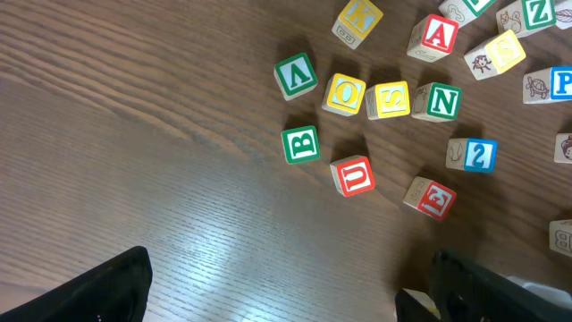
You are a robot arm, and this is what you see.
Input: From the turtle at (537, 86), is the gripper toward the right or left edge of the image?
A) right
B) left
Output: B)
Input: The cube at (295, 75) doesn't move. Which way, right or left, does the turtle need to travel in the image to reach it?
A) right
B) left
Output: B)
